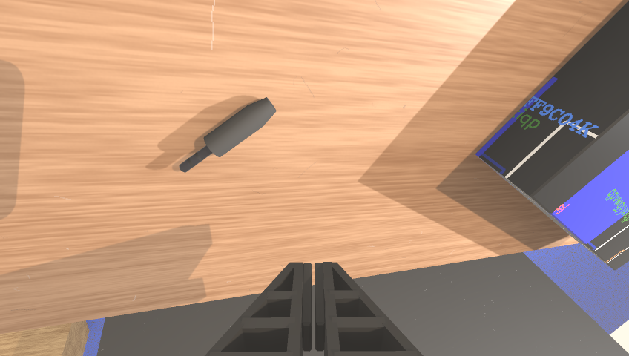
Compute the norm of the vector from the point at (x=585, y=139) to the plug at pixel (x=232, y=132). (in m) Answer: 0.138
Compute the depth of the plug at pixel (x=232, y=132) in camera coordinates. (in m) Answer: 0.106
Report the depth value at the point at (x=561, y=76). (in m) Answer: 0.143
Give an estimate of the distance between the point at (x=271, y=153) and the point at (x=465, y=229). (in m) Answer: 0.143
Is the point at (x=465, y=229) in front of the point at (x=53, y=93), as seen from the camera? Answer yes or no. Answer: no
How far into the scene is the point at (x=504, y=132), counting from the camera? (in m) Answer: 0.154
Would you say the point at (x=585, y=139) sits under 0.09 m away from the camera? Answer yes or no. Answer: no
Say how far the point at (x=53, y=93) is from the point at (x=248, y=117). (in m) Answer: 0.055
